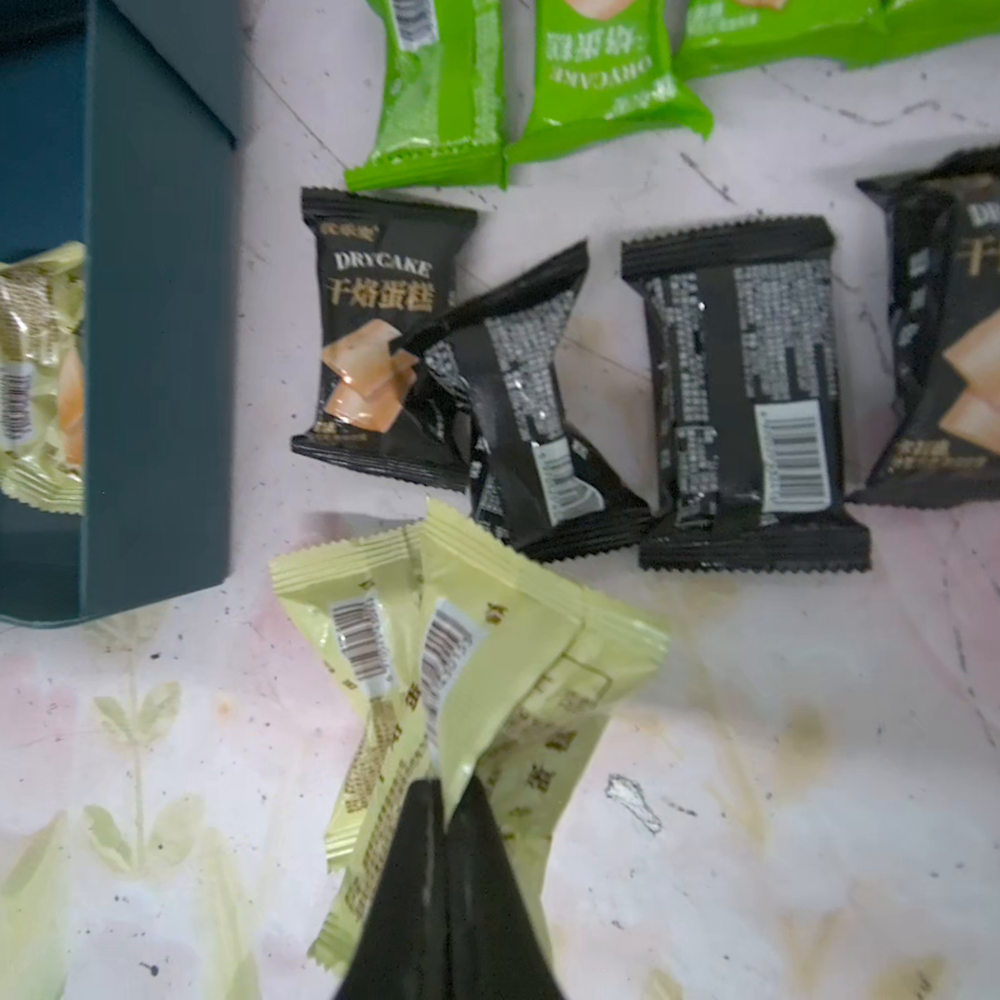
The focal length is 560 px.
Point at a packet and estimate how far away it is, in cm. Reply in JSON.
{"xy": [732, 286], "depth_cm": 14.6}
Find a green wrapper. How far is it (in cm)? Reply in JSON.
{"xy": [609, 88], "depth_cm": 15.0}
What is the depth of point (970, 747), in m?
0.14
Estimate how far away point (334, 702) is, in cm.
18.4
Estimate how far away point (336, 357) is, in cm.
15.5
